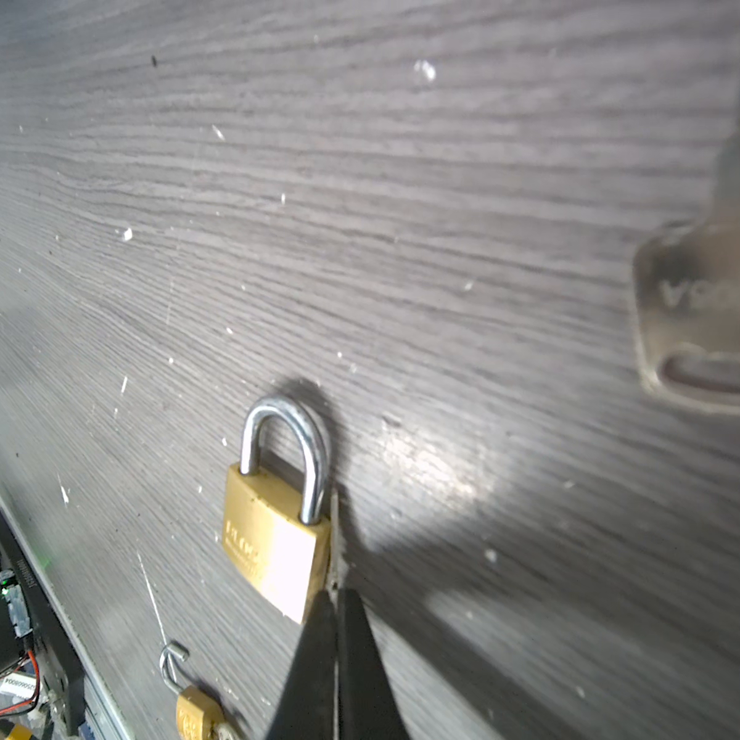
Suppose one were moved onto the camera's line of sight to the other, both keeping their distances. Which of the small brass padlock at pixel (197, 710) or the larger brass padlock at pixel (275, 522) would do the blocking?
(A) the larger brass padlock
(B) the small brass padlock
(A)

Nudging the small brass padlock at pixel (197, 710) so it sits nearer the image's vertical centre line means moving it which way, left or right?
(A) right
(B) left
(A)

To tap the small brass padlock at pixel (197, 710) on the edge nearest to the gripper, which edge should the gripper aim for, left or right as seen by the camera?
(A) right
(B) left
(A)

